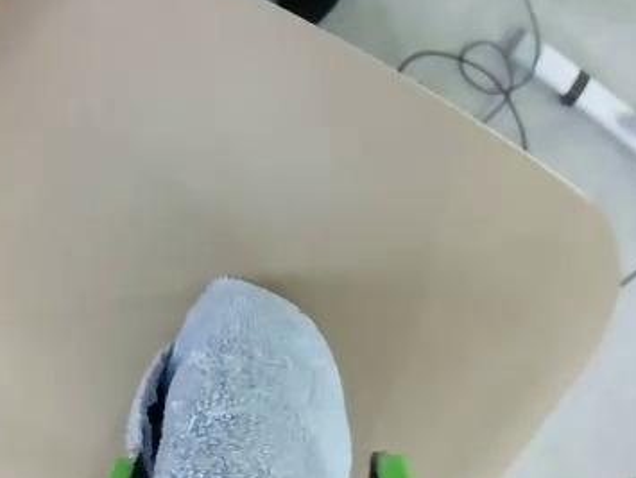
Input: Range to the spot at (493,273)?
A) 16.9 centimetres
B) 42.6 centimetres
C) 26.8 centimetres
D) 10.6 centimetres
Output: C
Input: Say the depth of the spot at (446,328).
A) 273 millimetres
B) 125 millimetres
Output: A
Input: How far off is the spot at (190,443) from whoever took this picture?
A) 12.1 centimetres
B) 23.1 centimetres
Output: A
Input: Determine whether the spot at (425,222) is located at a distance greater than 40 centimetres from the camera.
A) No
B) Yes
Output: A
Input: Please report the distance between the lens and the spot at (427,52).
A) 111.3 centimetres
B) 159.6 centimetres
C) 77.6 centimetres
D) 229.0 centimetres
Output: A
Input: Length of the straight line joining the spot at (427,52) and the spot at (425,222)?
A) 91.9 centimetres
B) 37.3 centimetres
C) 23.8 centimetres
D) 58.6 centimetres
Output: A
